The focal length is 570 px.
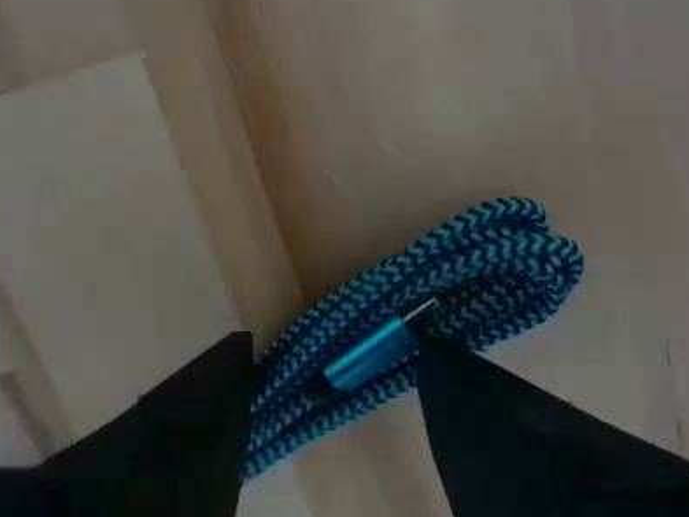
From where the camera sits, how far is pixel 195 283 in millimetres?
102

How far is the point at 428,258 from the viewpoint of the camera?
96 millimetres

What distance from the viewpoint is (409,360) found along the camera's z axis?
0.10 meters

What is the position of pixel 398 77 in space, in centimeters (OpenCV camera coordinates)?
(0.9, -3.0, 9.4)

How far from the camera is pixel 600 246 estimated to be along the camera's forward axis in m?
0.11

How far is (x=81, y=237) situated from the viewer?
0.10 metres

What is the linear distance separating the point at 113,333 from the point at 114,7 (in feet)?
0.19

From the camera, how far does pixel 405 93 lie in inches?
3.75

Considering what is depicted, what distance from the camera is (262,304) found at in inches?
4.09

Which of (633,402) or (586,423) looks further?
(633,402)

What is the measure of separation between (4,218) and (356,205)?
2.46 inches

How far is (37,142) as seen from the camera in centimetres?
9.3

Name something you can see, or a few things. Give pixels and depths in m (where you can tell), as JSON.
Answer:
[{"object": "teal plug", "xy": [355, 367], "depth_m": 0.101}, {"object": "teal braided USB-C cable", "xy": [479, 279]}]

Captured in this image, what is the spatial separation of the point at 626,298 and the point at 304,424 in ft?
0.21

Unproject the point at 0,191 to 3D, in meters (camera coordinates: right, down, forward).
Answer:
(-0.060, -0.012, 0.095)

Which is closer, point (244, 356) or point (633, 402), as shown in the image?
point (244, 356)

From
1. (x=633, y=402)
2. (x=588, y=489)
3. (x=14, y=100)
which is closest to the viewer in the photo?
(x=588, y=489)
